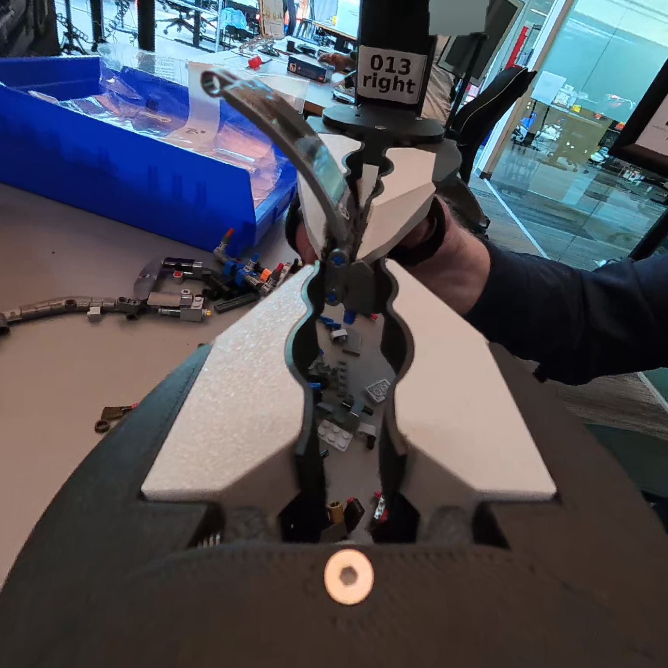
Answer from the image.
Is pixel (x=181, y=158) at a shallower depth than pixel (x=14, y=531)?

Nope

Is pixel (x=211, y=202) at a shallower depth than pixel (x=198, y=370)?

Nope

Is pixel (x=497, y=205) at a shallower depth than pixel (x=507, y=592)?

Nope

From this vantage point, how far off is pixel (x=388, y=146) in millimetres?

Roughly 208 mm

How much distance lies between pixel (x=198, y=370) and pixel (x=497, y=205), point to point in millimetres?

Roughly 3887 mm

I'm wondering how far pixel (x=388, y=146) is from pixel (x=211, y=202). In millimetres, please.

Roughly 213 mm

